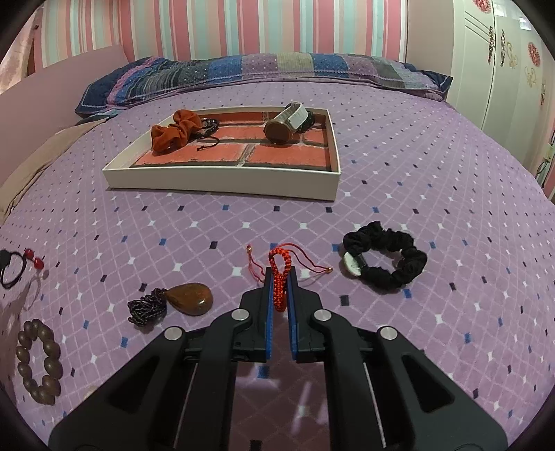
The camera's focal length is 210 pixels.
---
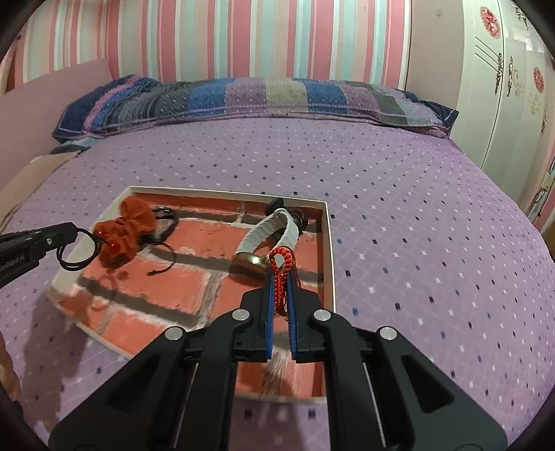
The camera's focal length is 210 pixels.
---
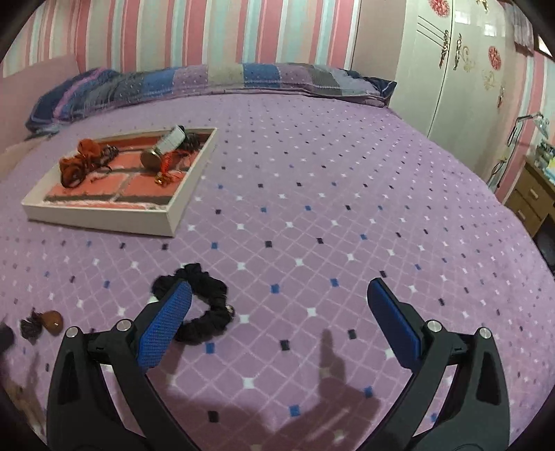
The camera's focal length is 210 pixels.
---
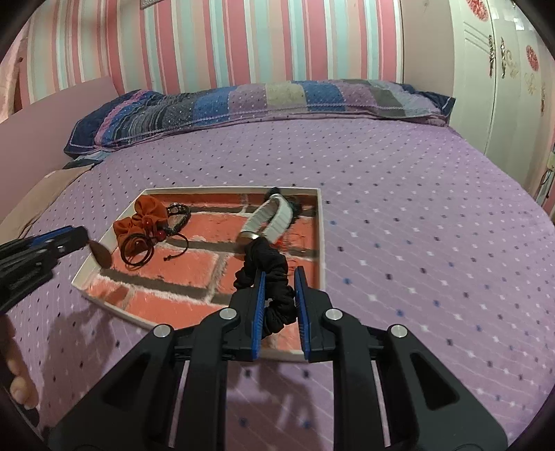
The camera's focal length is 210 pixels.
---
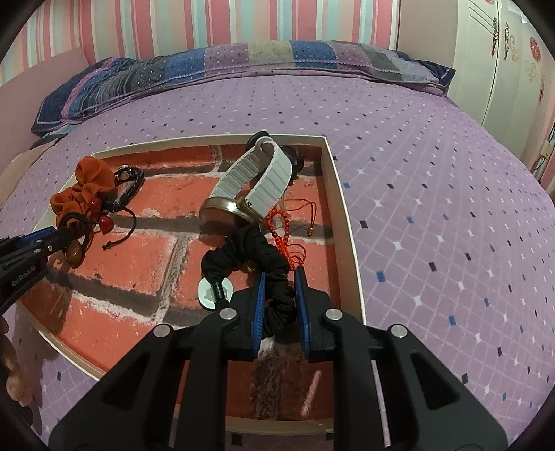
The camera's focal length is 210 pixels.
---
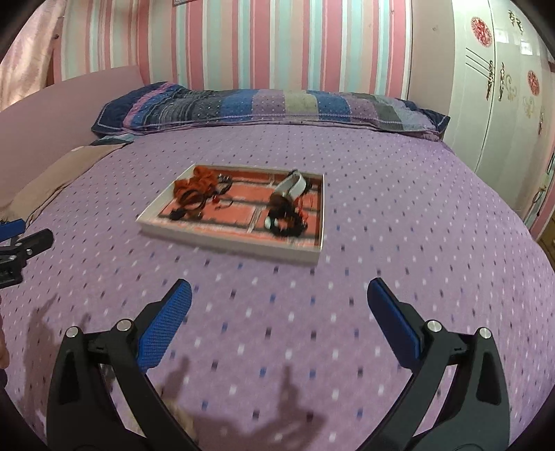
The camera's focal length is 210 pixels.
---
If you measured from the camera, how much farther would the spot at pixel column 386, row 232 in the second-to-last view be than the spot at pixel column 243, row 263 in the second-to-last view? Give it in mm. 31 mm
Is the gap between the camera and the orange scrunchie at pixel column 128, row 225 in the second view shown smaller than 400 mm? Yes
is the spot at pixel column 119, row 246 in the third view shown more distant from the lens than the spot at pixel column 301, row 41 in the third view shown No
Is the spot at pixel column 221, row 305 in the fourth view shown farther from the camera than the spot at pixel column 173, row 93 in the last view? No
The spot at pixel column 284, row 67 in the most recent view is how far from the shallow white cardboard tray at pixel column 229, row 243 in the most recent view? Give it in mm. 1540 mm
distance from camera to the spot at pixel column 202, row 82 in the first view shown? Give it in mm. 804 mm
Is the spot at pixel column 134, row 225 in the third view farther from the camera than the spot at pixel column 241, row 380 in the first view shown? Yes
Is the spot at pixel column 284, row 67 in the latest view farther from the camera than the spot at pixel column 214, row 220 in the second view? Yes
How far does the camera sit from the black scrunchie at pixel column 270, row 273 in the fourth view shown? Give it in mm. 111 mm
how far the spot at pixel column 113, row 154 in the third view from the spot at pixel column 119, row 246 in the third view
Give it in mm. 247 mm
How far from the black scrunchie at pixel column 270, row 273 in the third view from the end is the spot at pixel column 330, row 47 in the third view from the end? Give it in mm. 1567 mm
